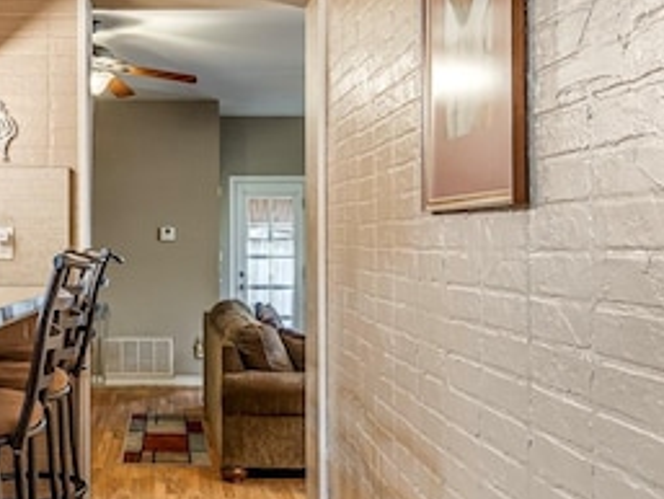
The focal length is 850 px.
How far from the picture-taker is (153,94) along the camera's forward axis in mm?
6823

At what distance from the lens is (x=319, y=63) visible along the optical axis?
3.39 meters

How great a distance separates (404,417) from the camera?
225 cm

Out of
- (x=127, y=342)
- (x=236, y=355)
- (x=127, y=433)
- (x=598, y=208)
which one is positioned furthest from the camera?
(x=127, y=342)

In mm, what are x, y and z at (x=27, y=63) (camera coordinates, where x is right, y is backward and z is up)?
(-1201, -3182, 735)

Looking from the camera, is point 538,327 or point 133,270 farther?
point 133,270

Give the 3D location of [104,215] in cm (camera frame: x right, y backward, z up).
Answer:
(-192, -691, 28)

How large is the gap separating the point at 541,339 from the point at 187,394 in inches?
213

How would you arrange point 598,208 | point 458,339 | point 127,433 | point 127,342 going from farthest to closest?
point 127,342 → point 127,433 → point 458,339 → point 598,208

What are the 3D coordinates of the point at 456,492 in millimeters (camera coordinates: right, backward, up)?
(242, -1836, -501)

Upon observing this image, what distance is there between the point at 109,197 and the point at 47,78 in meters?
3.81

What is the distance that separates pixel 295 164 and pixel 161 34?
307 cm

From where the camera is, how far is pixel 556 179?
4.47ft

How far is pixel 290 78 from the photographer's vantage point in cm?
631

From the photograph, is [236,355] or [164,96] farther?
[164,96]

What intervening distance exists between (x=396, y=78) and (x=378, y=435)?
1.02 metres

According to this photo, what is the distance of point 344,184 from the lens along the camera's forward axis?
3011mm

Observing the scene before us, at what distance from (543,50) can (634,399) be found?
1.84 feet

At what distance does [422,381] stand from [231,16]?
300 cm

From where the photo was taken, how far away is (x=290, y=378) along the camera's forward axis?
4.18 meters

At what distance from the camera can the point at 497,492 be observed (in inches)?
63.0

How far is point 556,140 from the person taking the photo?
136 cm

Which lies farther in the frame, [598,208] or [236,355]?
[236,355]
